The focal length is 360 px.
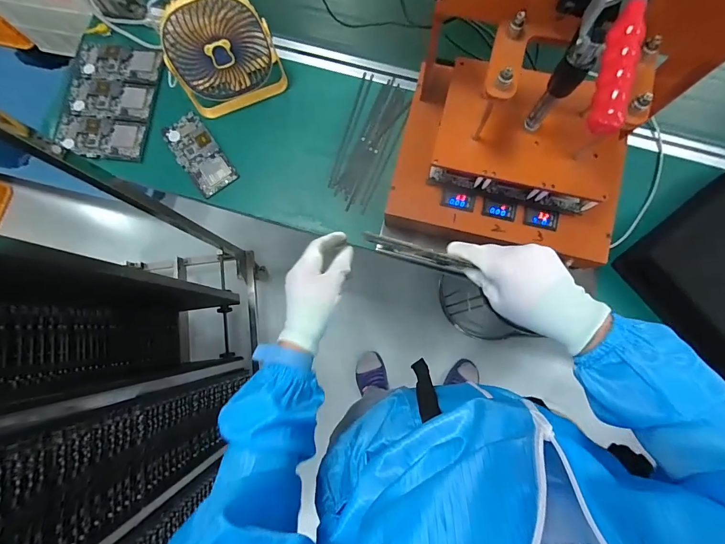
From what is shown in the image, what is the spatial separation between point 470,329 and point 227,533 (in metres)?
1.134

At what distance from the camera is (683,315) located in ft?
1.728

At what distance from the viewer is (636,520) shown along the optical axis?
22.2cm

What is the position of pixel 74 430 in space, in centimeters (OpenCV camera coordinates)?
(-36.9, 20.4, 46.6)

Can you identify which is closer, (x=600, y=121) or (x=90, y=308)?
(x=600, y=121)

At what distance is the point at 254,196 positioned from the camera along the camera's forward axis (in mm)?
631

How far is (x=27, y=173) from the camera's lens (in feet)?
4.845

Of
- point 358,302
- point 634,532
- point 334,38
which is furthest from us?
point 358,302

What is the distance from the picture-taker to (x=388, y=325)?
4.317ft

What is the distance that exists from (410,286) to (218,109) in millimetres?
866

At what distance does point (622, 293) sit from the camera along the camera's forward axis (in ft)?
1.939

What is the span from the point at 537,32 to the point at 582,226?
266 mm

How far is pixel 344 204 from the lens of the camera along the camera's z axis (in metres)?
0.624

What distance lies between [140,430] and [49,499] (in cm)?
17.9

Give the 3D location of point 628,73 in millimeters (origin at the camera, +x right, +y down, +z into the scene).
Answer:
(191, -143, 261)

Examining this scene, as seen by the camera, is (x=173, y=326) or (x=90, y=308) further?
(x=173, y=326)

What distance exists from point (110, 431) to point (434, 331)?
1.010 metres

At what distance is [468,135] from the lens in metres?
0.480

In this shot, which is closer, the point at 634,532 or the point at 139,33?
the point at 634,532

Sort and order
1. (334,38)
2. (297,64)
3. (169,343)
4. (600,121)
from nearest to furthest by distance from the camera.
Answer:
1. (600,121)
2. (297,64)
3. (334,38)
4. (169,343)

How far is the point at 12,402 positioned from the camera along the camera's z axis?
0.606m

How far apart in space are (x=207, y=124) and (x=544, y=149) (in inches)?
21.66

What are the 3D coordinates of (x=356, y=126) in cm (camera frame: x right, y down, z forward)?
(-1.1, -25.9, 65.0)
